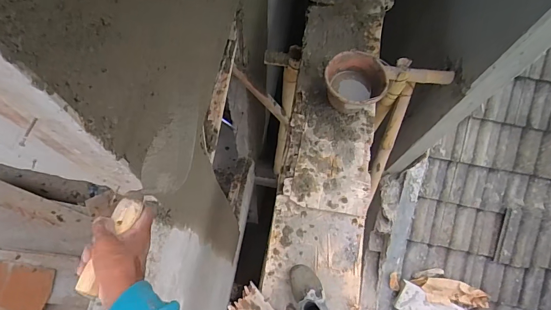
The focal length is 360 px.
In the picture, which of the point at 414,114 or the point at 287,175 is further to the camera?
the point at 414,114

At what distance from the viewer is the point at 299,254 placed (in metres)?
1.297

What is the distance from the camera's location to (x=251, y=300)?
1.241m

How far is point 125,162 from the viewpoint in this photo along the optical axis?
2.152 feet

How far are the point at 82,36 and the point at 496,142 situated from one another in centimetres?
242.7

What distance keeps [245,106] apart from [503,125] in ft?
5.178

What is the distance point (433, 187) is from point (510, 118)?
632mm

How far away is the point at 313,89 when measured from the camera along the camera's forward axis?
1.455 metres

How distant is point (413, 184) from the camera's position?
2.406m

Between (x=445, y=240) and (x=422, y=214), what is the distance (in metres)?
0.253

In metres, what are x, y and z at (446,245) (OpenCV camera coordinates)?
(1.223, 0.647, 2.588)

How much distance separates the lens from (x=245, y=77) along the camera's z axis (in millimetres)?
1722

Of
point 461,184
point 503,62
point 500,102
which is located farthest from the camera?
point 461,184

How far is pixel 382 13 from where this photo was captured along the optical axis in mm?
1580

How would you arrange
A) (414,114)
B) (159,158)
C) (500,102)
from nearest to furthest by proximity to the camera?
1. (159,158)
2. (414,114)
3. (500,102)

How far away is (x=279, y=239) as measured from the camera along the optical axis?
4.330 feet

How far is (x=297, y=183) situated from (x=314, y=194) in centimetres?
7.5

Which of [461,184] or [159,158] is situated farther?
[461,184]

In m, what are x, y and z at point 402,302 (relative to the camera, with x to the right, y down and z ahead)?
(0.894, 1.035, 2.539)

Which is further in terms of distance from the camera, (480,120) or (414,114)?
(480,120)

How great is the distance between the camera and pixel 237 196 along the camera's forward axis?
112.89 inches

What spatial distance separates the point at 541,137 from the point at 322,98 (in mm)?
1628

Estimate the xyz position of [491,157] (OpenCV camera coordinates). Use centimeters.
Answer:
(137.0, 1.4, 229.8)
